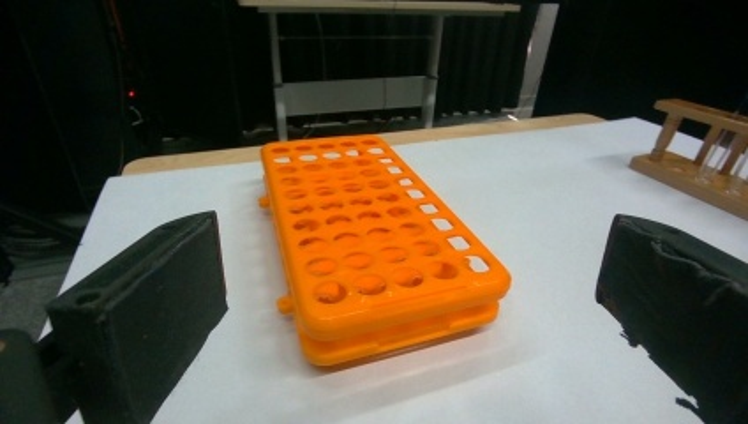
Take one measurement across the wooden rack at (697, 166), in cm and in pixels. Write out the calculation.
Real size ≈ 8.9 cm
Edge pixels: (688, 193), (721, 112)
Apparent size = √((721 - 688)² + (193 - 112)²) = 87 px
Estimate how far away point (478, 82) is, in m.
2.494
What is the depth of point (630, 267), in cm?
7.8
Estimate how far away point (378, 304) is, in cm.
20.2
